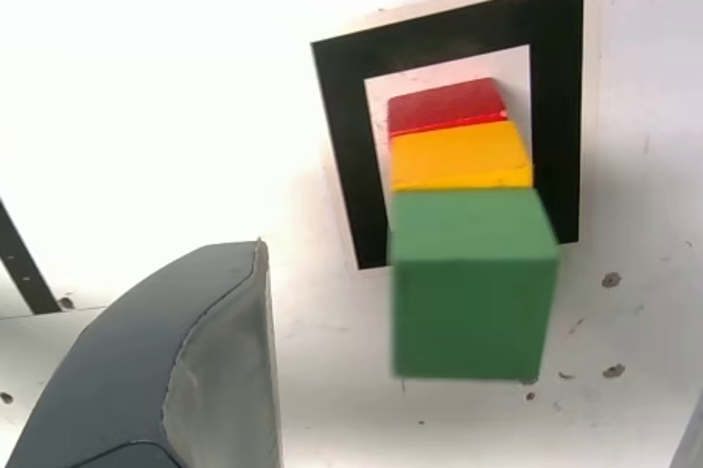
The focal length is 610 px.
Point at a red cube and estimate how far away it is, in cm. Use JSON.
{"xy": [445, 106], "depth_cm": 22.0}
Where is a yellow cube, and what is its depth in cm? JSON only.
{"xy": [459, 162], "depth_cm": 18.4}
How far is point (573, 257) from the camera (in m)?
0.27
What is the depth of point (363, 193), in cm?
27.0
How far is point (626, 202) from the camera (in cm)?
25.1
